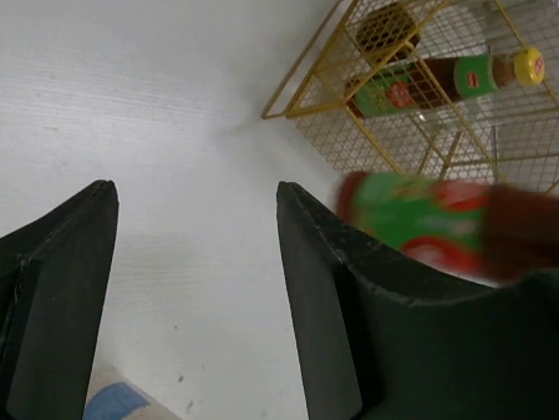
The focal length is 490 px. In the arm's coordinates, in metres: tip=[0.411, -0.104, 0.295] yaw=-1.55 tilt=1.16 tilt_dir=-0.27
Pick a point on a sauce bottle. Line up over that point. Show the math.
Sauce bottle: at (498, 232)
Going straight down, the gripper lands at: (13, 217)
Gap right in the picture ~ 0.154 m
Gap up in the picture ~ -0.013 m
Picture right, in the arm's axes = (cos(yaw), sin(yaw)) = (cos(-1.55), sin(-1.55)) = (0.021, -1.000)
Picture up, in the arm's axes = (-sin(yaw), cos(yaw)) = (1.000, 0.021)
Move = gap right * picture right + gap up * picture up = 0.154 * (0.021, -1.000) + (-0.013) * (1.000, 0.021) = (-0.010, -0.154) m
New position = tip + move = (0.411, -0.104) + (-0.010, -0.154) = (0.401, -0.258) m
Distance to move = sqrt((-0.010)**2 + (-0.154)**2) = 0.154 m
Lined up before the move (within 0.02 m)? 0.154 >= 0.02, so no
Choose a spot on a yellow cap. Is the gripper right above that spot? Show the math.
Yellow cap: at (528, 62)
Going straight down, the gripper lands at: (13, 217)
Gap right in the picture ~ 0.357 m
Gap up in the picture ~ 0.125 m
Picture right, in the arm's axes = (cos(yaw), sin(yaw)) = (cos(-1.55), sin(-1.55)) = (0.021, -1.000)
Picture up, in the arm's axes = (-sin(yaw), cos(yaw)) = (1.000, 0.021)
Move = gap right * picture right + gap up * picture up = 0.357 * (0.021, -1.000) + 0.125 * (1.000, 0.021) = (0.132, -0.354) m
New position = tip + move = (0.411, -0.104) + (0.132, -0.354) = (0.543, -0.458) m
Distance to move = sqrt(0.132**2 + (-0.354)**2) = 0.378 m
Lined up (within 0.02 m)? 0.378 >= 0.02, so no
